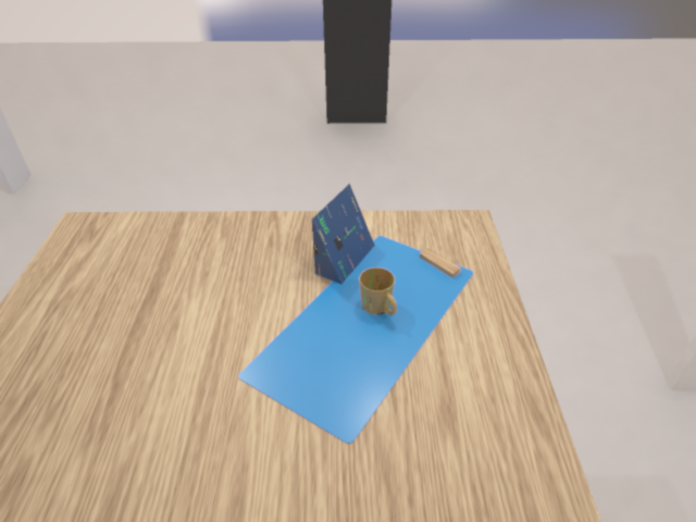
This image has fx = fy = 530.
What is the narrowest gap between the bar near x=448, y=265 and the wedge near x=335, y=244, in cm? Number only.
11.0
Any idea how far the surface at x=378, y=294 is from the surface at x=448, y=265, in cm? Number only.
22.0
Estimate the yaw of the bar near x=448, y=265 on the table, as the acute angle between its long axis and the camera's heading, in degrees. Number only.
42
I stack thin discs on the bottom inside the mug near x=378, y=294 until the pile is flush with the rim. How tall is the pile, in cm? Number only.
6.5
